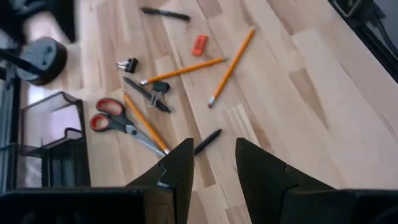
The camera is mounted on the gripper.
the pen at (206, 141) forward separation from the gripper tips along the gripper's pointing direction:
217 millimetres
TCP line-up move for the red eraser at (199, 43):
left: 14 millimetres; up: 49 millimetres
axial distance tip to the red eraser at (199, 43):
350 millimetres
